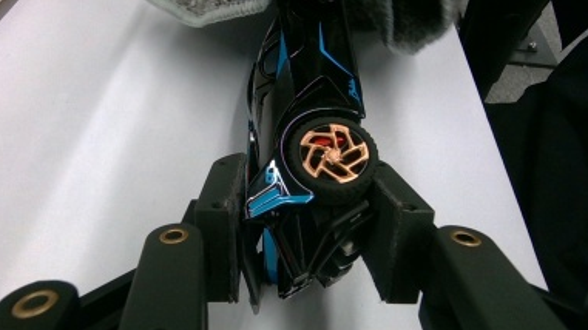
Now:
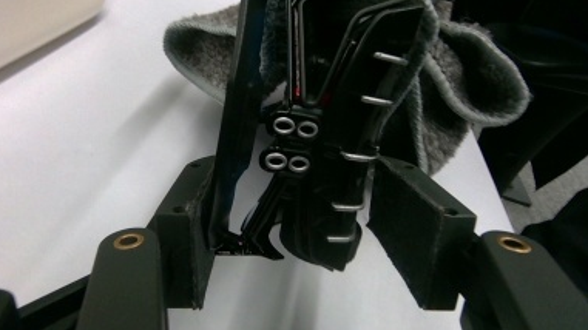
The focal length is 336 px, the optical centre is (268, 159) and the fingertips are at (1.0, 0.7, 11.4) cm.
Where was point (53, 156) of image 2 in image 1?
[35, 112]
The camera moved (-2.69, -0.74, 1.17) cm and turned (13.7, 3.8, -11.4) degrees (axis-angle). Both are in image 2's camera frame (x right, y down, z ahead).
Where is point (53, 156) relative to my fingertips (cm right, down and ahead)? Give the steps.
Same point in image 1: (35, 112)
Lens distortion: small
With the camera's turn undone = (35, 112) rotated by (-13.7, -3.8, 11.4) degrees = (13, 143)
Disparity in x = 13 - 53 = -40 px
Pixels from centre = 13 - 268 = -255 px
Depth = (focal length · move right - pixels from centre · move ahead) / disparity = (336 · (-2.69) - (-255) · 1.17) / (-40) = (-903.84 - (-298.35)) / (-40) = -605.49 / (-40) = 15.1 cm
Right of the camera = (x - centre x) · depth / focal length = (53 - 268) · 15.1 / 336 = -9.7 cm
Down from the camera = (y - centre y) · depth / focal length = (156 - 159) · 15.1 / 336 = -0.1 cm
From the fingertips = (right, down, depth) - fingertips = (-9.7, -0.1, 15.1) - (1.0, 0.7, 11.4) = (-10.7, -0.8, 3.7) cm
Is that point where the fingertips would close? no
